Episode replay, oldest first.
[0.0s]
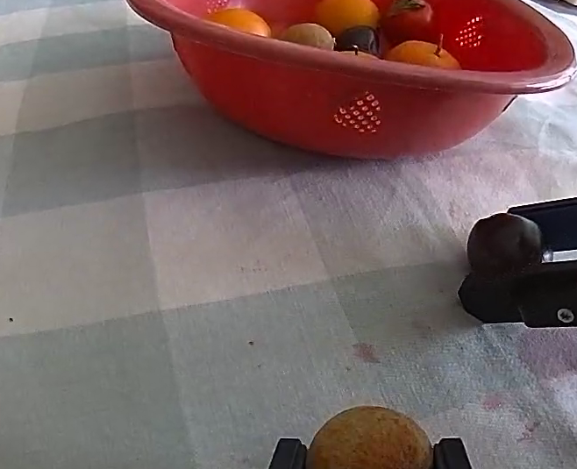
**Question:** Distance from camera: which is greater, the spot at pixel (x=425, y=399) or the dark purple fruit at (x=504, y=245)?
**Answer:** The dark purple fruit at (x=504, y=245).

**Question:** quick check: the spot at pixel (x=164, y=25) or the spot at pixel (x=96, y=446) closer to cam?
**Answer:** The spot at pixel (x=96, y=446).

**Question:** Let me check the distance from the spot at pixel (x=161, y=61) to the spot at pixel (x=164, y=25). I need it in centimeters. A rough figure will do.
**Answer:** 11 cm.

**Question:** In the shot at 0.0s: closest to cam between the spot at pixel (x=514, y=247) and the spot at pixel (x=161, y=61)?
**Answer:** The spot at pixel (x=514, y=247).

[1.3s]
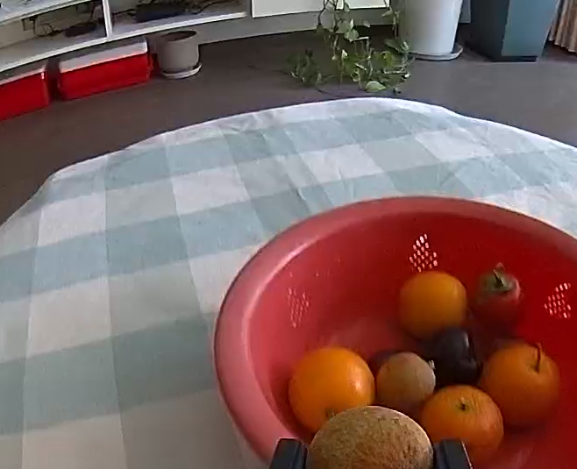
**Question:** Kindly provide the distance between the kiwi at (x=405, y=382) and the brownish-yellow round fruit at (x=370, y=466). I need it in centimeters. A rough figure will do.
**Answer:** 13 cm.

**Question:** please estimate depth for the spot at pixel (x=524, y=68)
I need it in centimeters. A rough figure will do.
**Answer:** 206 cm.

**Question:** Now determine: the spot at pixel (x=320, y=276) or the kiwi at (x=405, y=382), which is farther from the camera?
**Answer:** The spot at pixel (x=320, y=276).

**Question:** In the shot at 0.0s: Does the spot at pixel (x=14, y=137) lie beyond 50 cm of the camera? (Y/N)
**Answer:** N.

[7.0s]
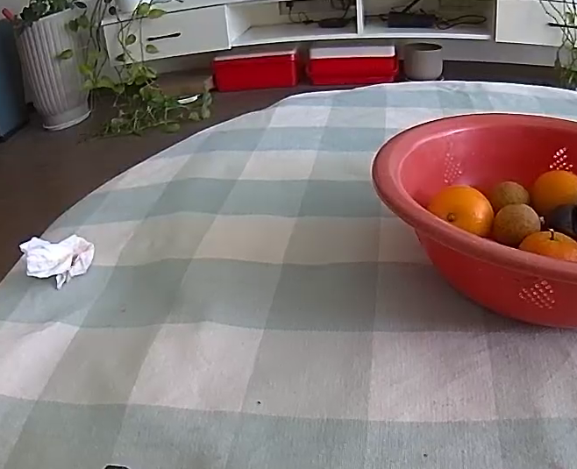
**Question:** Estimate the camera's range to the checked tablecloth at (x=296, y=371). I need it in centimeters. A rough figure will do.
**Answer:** 24 cm.

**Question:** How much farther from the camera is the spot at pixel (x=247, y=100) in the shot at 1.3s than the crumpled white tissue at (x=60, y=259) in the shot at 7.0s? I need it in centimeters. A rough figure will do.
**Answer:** 146 cm.

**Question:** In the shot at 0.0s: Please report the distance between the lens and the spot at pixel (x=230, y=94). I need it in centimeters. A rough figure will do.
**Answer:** 20 cm.

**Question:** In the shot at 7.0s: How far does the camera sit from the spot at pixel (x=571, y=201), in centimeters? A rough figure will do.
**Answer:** 30 cm.

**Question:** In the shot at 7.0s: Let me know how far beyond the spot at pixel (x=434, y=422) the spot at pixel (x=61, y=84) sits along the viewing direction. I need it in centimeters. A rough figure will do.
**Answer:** 192 cm.

